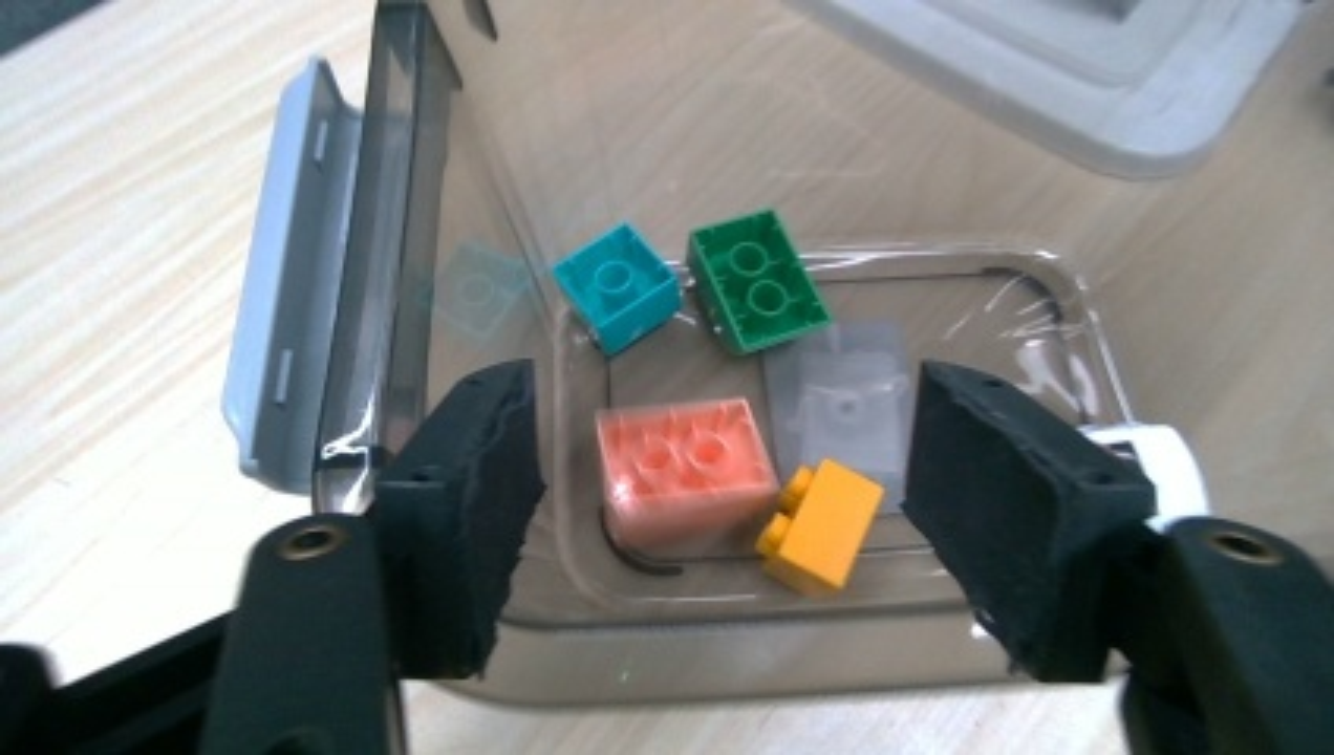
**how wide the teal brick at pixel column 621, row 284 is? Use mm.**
33mm

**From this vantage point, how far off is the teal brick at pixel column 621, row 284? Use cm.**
23.6cm

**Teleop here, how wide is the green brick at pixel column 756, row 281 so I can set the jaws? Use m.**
0.035m

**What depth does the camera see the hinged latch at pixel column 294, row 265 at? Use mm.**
125mm

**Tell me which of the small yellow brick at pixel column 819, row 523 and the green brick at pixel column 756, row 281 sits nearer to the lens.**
The small yellow brick

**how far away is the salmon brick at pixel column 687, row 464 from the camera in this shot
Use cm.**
19.5cm

